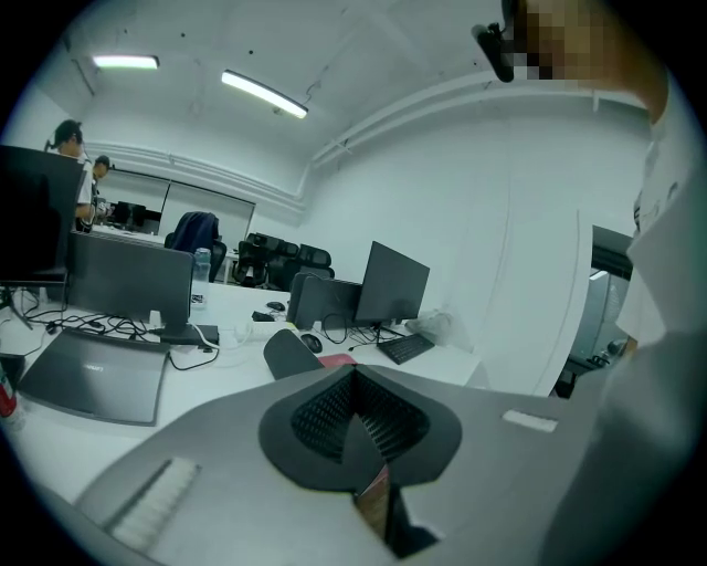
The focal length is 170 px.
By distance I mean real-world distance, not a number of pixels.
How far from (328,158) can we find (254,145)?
55.30 inches

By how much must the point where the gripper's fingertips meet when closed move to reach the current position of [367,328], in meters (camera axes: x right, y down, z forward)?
(0.085, 0.219, 0.847)

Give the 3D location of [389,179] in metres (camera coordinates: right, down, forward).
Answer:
(0.450, -1.222, 1.773)

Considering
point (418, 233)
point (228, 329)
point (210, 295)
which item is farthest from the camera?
point (418, 233)

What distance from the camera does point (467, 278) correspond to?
3.546 ft

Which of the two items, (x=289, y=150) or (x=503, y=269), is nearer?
(x=503, y=269)

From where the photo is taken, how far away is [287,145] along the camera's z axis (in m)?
2.571

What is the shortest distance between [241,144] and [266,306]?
322.0 cm

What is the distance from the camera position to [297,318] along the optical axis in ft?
2.188

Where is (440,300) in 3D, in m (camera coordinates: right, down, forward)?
(0.693, 0.137, 1.211)

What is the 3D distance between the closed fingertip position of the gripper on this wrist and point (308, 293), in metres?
0.583

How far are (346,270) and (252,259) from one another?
1508 millimetres

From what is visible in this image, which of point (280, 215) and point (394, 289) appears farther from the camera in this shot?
point (280, 215)

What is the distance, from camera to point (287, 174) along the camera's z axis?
2.770m

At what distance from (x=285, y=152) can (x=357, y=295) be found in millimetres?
3376

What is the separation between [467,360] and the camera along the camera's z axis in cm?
81.4

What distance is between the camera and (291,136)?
7.933 feet

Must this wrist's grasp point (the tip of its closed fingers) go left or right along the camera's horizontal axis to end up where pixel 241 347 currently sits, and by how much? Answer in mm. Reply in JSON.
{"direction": "left", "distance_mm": 363}

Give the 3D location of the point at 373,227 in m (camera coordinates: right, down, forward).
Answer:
(0.259, -0.638, 1.855)

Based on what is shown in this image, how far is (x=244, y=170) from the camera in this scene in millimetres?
2327

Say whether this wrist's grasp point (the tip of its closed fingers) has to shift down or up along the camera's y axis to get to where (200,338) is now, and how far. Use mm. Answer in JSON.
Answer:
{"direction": "down", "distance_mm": 114}

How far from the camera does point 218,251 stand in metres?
1.057

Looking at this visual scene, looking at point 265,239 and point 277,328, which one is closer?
point 277,328

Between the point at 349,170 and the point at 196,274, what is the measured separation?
2.673 meters

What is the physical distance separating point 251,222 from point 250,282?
52.06 inches

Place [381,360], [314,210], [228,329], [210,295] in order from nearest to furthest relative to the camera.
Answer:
1. [228,329]
2. [381,360]
3. [210,295]
4. [314,210]

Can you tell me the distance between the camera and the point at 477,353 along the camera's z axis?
36.89 inches
